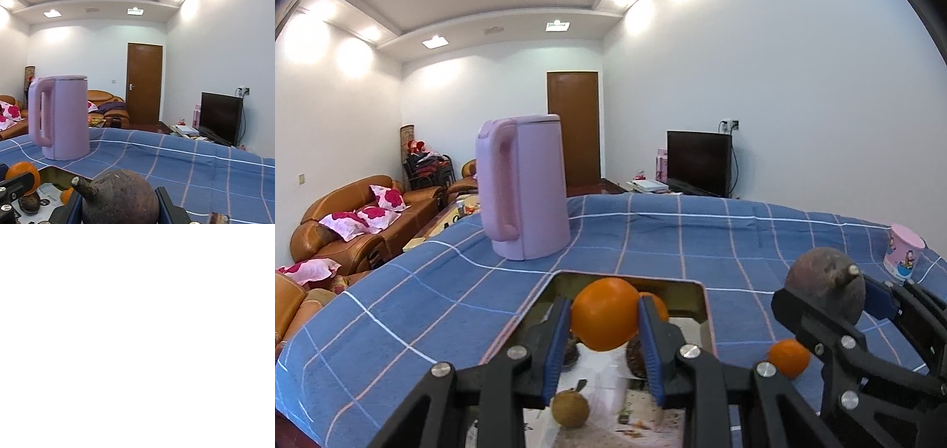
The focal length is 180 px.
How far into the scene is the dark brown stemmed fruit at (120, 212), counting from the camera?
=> 0.08m
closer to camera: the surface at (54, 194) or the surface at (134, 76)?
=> the surface at (54, 194)
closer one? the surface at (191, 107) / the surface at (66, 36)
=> the surface at (191, 107)
